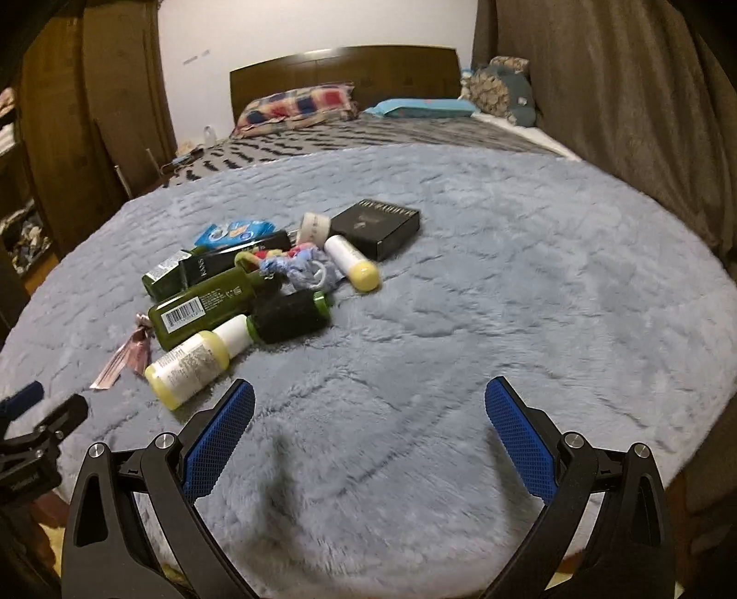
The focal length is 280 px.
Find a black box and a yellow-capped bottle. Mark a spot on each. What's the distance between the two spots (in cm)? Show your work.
Black box: pixel (378, 226), depth ~ 24.8 cm
Yellow-capped bottle: pixel (186, 364), depth ~ 14.2 cm
Gap across the image ~ 15.9 cm
Depth gap = 24.8 - 14.2 = 10.6 cm
Total distance = sqrt(gap across the image**2 + depth gap**2) = sqrt(15.9**2 + 10.6**2) = 19.1 cm
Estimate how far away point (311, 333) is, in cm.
18.0
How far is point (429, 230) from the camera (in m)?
0.273
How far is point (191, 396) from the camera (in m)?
0.144
